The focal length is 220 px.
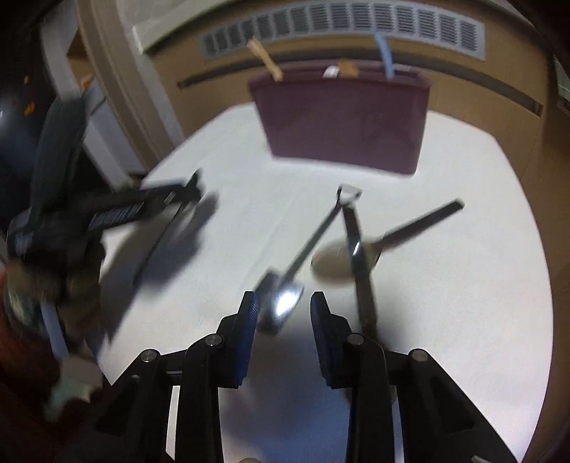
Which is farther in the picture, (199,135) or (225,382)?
(199,135)

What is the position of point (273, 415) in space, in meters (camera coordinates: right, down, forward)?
(-0.006, 0.107, 0.103)

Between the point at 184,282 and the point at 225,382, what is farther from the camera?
the point at 184,282

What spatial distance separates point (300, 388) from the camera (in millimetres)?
112

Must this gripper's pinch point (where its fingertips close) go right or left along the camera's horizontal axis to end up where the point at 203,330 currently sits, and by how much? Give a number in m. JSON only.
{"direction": "left", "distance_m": 0.061}

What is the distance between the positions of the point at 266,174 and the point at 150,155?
566mm

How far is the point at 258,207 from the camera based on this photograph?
0.214m

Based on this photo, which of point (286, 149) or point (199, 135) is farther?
point (199, 135)

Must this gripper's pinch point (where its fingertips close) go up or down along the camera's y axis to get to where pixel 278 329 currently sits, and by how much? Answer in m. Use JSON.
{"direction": "down", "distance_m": 0.023}

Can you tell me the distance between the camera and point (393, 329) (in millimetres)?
120

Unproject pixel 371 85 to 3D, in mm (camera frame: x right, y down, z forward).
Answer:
(76, -134, 143)

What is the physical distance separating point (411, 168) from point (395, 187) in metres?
0.036

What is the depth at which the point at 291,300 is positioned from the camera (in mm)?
149

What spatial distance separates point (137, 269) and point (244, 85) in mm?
455

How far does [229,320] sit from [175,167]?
32.7 cm

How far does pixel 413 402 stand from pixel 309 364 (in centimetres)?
8.1

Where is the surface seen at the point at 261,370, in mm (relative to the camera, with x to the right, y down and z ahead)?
(-14, 83, 123)

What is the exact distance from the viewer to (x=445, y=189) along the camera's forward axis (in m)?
0.177

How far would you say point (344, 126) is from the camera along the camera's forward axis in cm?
19.2

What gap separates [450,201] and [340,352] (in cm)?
18.9

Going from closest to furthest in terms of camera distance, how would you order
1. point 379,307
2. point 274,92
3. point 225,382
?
point 225,382
point 379,307
point 274,92

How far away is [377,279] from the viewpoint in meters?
0.144

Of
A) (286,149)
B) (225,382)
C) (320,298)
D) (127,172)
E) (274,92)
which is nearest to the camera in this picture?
(225,382)

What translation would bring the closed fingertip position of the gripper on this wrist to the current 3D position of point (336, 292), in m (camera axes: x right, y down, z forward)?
(0.036, -0.001, 0.016)

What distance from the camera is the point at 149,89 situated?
0.435m

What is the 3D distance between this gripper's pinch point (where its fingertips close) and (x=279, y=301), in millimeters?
23

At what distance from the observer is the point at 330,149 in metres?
0.223
